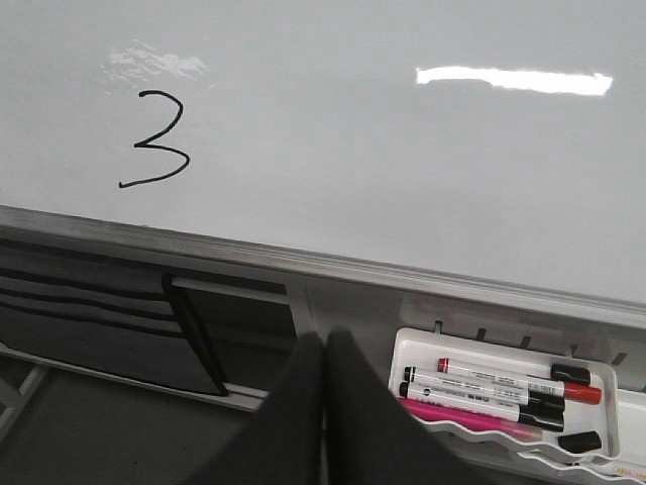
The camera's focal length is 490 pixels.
Prompt: Tell me the distance between the camera and point (x=450, y=422). [centimetres] A rough figure will do. Tell me briefly.
Response: Estimated at 44 cm.

Prompt: Looking at this photo, what's the depth of point (x=192, y=259)? [centimetres] A rough figure will do. Tell me briefly.
Response: 42 cm from the camera.

Prompt: Distance between point (x=259, y=236) and point (x=147, y=205) please
[centimetres] A rough figure will do. Tell me briefly.
Response: Around 10 cm.

